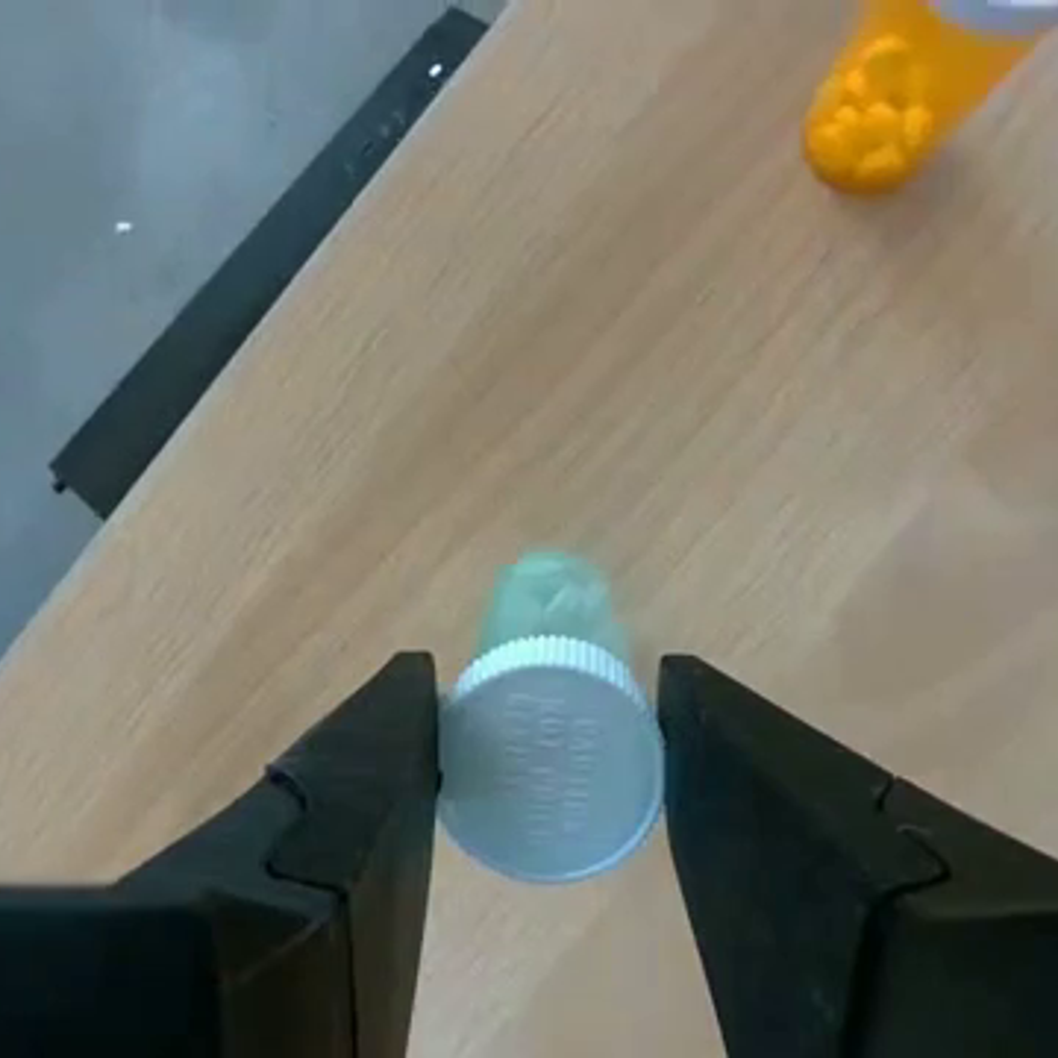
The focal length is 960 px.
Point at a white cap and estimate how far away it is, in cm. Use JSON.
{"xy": [551, 753], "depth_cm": 10.1}
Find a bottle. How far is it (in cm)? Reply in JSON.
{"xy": [930, 54], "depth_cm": 13.4}
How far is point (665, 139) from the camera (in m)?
0.17
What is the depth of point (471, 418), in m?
0.17
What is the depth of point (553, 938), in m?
0.17
